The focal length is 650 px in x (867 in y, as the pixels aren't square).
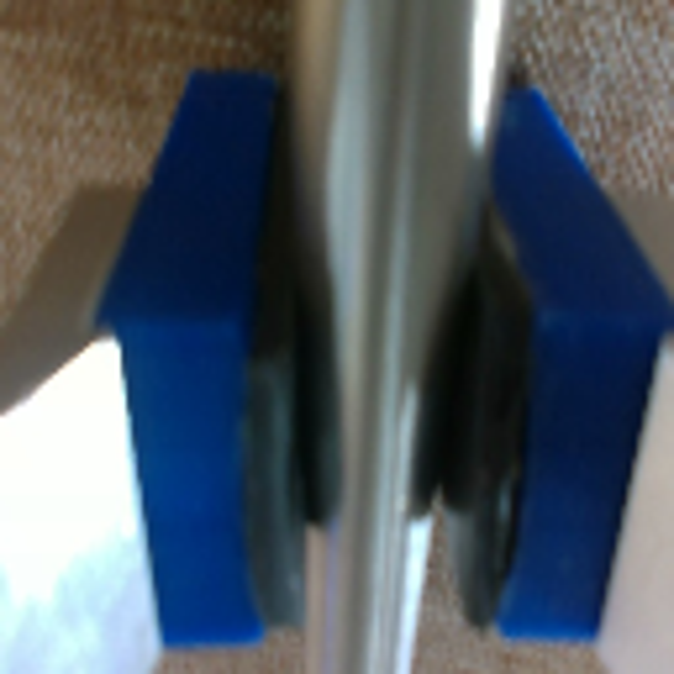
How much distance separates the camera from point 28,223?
21.0 cm

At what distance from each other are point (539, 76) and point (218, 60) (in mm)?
86

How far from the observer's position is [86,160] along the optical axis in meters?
0.196

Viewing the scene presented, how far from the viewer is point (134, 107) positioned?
0.186 meters

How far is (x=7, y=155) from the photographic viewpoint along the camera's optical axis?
0.658ft

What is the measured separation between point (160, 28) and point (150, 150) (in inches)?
1.08

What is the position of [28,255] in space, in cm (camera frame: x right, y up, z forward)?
(-10.1, 2.0, 21.4)

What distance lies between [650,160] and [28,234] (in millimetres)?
188

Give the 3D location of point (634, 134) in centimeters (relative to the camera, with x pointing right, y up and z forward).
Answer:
(8.0, 4.1, 17.8)

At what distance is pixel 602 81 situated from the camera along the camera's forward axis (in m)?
0.172

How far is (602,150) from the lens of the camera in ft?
0.597

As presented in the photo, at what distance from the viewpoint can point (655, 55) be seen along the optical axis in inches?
6.58

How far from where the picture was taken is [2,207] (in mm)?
210

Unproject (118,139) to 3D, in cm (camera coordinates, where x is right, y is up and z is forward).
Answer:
(-6.4, 4.3, 19.1)

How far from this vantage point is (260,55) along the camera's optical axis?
0.571ft
